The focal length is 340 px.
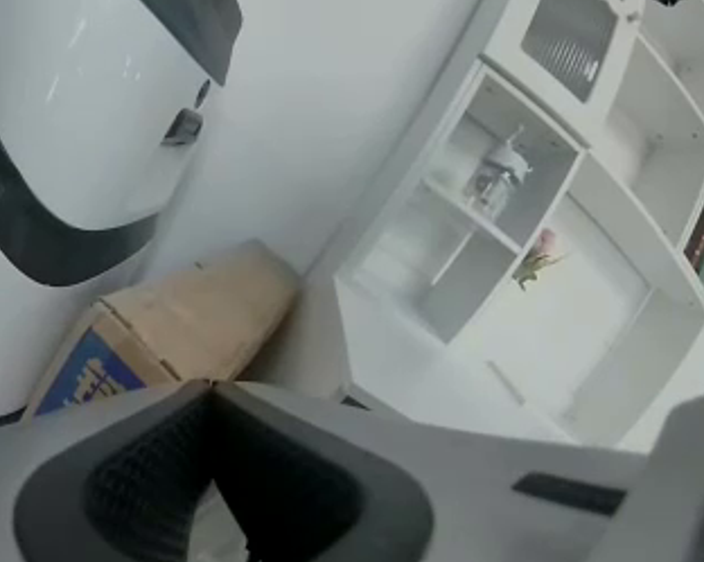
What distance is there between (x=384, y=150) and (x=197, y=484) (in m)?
0.86

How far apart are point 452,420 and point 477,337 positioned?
609 mm

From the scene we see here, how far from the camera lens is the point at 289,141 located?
0.82 meters

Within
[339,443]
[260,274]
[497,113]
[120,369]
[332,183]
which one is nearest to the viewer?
[339,443]

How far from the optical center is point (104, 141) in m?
0.30

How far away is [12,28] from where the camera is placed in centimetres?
16.9

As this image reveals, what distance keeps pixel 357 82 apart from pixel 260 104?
10.07 inches

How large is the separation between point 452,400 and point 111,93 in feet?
2.02

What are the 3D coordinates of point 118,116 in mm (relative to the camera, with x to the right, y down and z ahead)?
(-264, -194, 302)

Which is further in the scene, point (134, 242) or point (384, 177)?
point (384, 177)

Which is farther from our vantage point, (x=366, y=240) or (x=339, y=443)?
(x=366, y=240)

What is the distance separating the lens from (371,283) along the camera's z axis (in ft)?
2.72

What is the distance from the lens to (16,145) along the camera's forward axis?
0.739ft

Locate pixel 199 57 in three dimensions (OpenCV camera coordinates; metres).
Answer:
(-0.194, -0.318, 0.382)

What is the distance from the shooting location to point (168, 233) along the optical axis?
0.86 metres

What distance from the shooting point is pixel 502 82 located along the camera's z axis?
0.62 metres

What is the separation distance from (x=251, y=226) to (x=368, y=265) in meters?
0.33

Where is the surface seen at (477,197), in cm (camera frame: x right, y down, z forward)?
(25.4, -15.6, 70.3)

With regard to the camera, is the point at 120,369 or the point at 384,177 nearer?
the point at 120,369

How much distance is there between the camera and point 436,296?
0.93m

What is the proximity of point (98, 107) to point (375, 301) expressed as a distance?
0.60 meters

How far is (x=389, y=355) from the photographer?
50.1 centimetres

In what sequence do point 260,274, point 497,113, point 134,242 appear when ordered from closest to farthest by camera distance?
point 134,242 → point 260,274 → point 497,113
